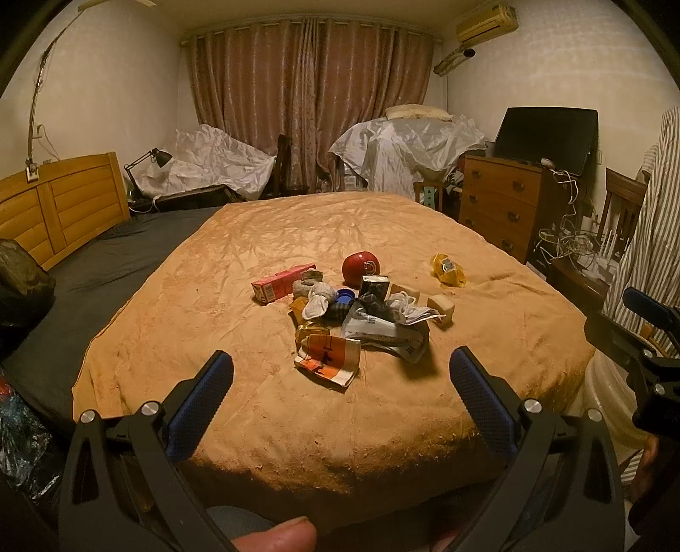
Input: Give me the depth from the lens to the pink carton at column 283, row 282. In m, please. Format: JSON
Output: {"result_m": 0.484}
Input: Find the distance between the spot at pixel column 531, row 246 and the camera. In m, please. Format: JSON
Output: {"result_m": 1.124}
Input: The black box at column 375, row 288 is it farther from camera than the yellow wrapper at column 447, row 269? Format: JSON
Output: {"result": false}
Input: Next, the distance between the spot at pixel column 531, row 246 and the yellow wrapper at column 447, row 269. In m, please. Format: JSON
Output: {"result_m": 1.025}
